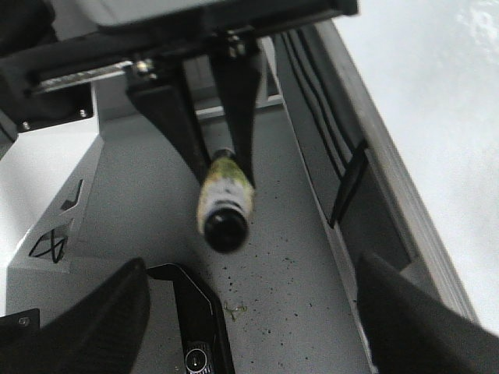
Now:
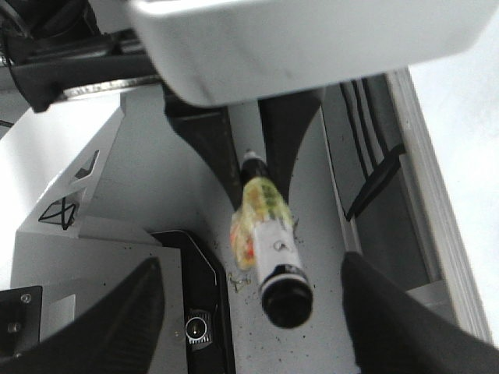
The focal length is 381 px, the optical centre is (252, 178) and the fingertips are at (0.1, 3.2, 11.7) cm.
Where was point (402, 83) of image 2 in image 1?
[351, 76]
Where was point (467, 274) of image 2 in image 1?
[438, 244]
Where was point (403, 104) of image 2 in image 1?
[355, 94]
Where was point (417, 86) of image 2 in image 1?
[363, 76]
